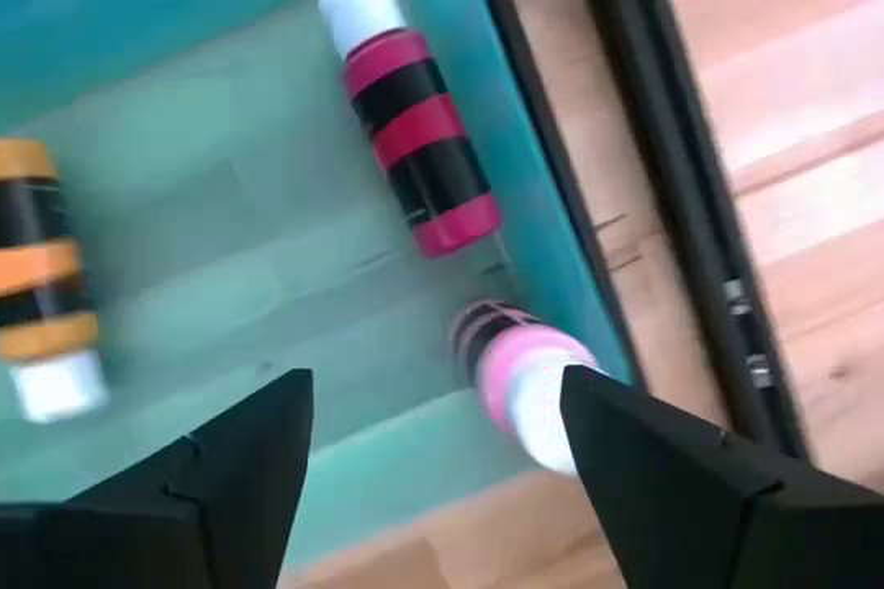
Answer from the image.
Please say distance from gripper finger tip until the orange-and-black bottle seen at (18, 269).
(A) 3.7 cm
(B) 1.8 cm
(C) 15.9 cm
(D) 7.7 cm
(C) 15.9 cm
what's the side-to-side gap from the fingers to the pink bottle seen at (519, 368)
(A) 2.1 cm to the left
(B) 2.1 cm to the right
(B) 2.1 cm to the right
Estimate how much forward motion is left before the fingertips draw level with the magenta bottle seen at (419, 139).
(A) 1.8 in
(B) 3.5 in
(B) 3.5 in
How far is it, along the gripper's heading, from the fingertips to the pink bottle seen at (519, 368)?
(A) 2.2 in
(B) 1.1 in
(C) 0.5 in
(B) 1.1 in
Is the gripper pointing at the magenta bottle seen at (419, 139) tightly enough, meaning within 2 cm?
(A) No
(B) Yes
(A) No
